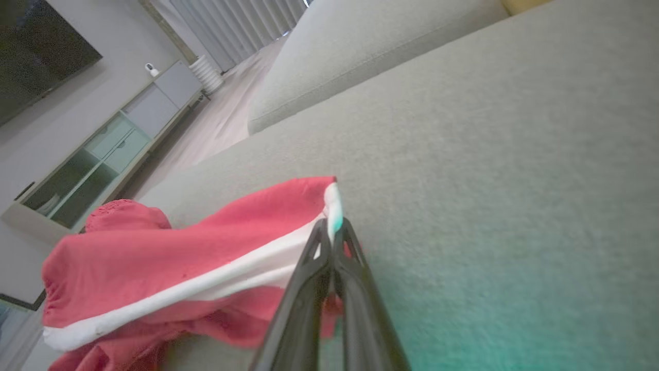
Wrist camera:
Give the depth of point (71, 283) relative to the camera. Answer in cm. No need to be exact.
Approx. 18 cm
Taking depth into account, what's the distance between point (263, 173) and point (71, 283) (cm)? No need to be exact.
Approx. 17 cm
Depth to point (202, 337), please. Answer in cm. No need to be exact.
Approx. 17 cm
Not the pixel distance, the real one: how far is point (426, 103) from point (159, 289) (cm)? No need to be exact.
Approx. 22 cm
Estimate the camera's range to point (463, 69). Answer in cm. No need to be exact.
Approx. 20 cm
